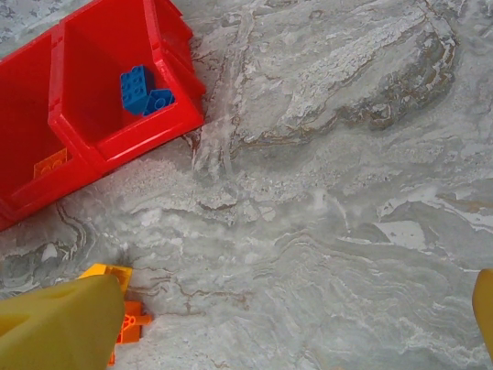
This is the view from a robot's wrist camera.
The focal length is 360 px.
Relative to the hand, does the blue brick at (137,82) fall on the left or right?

The blue brick at (137,82)? left.

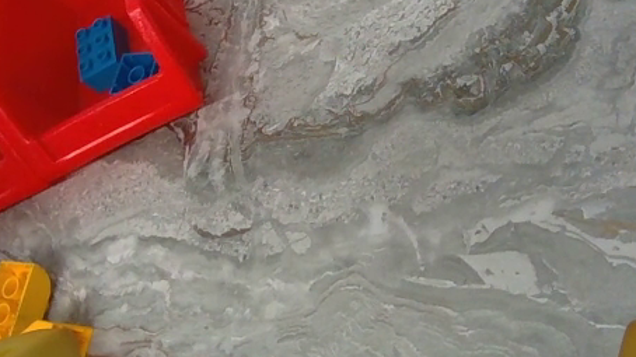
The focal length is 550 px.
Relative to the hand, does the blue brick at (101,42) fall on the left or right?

The blue brick at (101,42)? left.

